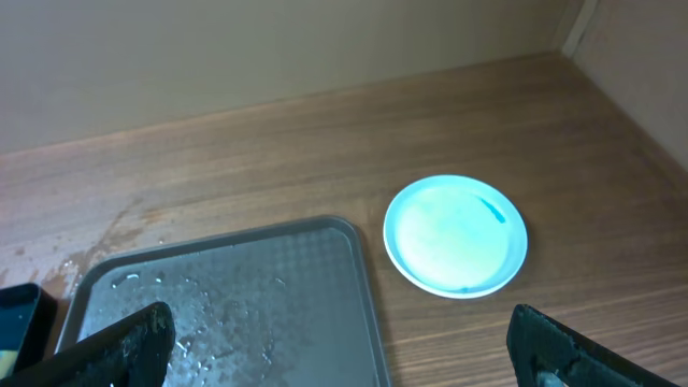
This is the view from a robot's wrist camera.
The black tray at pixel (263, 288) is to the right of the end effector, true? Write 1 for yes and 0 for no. 0
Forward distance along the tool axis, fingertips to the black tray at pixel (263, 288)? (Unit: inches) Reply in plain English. The forward offset of the black tray at pixel (263, 288) from the gripper's fingertips along the gripper's pointing direction is 12.0 inches.
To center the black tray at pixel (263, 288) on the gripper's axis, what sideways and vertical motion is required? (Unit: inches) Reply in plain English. The alignment correction needed for the black tray at pixel (263, 288) in the gripper frame is 4.2 inches left and 9.6 inches down.
